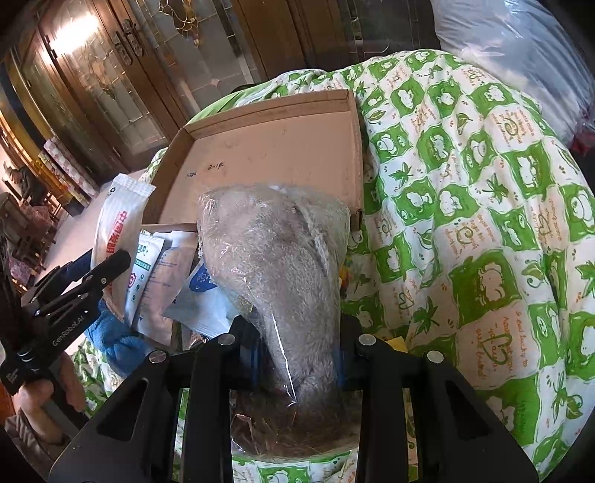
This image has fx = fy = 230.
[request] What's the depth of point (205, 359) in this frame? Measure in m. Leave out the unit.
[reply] 0.065
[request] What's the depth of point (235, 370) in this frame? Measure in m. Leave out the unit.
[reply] 0.069
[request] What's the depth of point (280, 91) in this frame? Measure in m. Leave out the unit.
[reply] 0.305
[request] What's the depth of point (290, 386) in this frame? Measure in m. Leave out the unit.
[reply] 0.077
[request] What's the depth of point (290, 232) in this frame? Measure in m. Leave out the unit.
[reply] 0.112
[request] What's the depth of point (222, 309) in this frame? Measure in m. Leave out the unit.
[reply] 0.177
